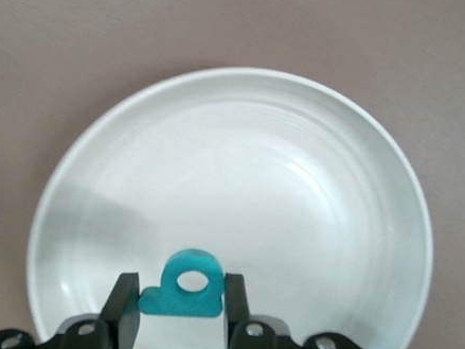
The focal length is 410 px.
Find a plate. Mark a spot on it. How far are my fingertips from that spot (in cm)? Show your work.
Where the fingertips would meet: pixel (183, 299), depth ≈ 16.4 cm
Plate: pixel (253, 167), depth ≈ 21.2 cm
Ahead = object depth − fingertip depth = 21.2 − 16.4 = 4.8 cm
Right of the fingertips ≈ 3.3 cm
Down from the fingertips ≈ -5.1 cm
Straight-line distance = √(ahead² + right² + down²) = √(4.8² + 3.3² + (-5.1)²) = 7.7 cm
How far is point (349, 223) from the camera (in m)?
0.219
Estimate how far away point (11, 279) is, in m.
0.214
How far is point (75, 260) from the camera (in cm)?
20.7
